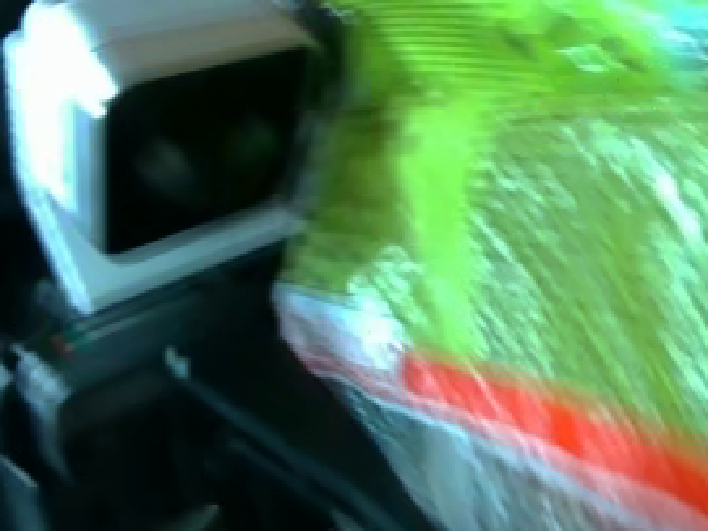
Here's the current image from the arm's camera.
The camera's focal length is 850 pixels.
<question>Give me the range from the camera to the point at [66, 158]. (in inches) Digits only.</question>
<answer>6.3</answer>
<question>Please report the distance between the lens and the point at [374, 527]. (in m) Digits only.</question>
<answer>0.147</answer>
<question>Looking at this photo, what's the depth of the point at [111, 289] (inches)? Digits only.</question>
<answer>7.5</answer>
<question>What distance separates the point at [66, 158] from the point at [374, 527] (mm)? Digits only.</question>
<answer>83</answer>
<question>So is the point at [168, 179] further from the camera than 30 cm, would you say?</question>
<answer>no</answer>
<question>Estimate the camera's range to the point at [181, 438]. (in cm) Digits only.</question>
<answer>17.1</answer>
